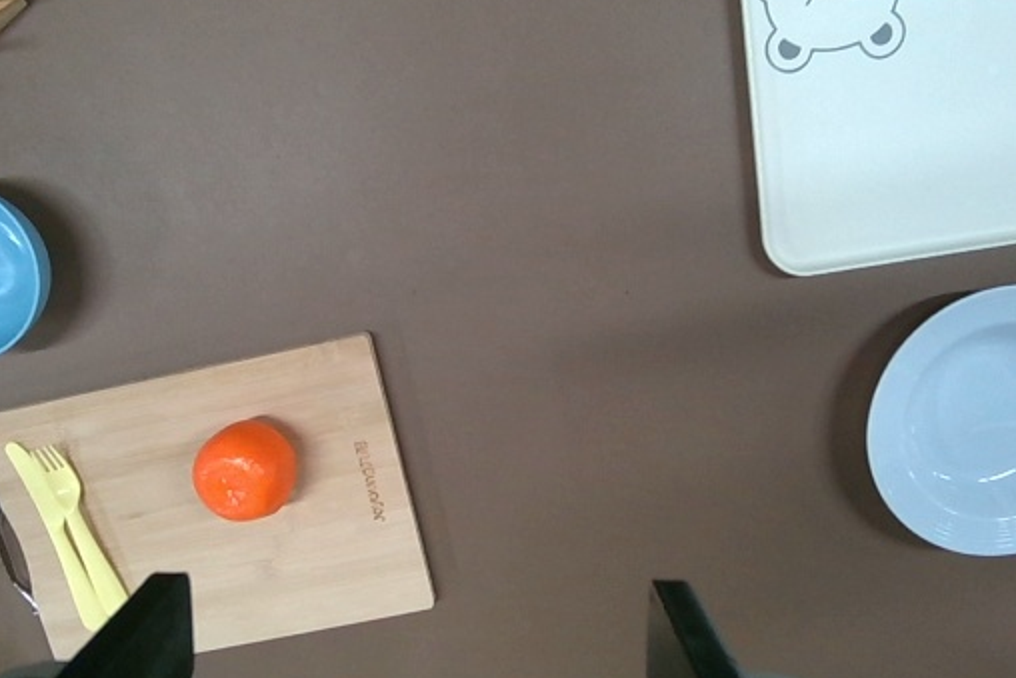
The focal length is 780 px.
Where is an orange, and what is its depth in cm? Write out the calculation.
Position in the image: (245, 467)
Edge pixels: (210, 508), (282, 436)
Apparent size = √((282 - 210)² + (508 - 436)²) = 102 px
Real size ≈ 7.3 cm
Depth = focal length × real size / apparent size = 780 × 7.3 / 102 = 55.8 cm
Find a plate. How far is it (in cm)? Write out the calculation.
Position in the image: (987, 417)
Edge pixels: (985, 291), (985, 555)
Apparent size = 555 - 291 = 264 px
Real size ≈ 21.8 cm
Depth = focal length × real size / apparent size = 780 × 21.8 / 264 = 64.4 cm
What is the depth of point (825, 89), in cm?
58.1
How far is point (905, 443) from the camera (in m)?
0.616
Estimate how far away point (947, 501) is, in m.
0.625
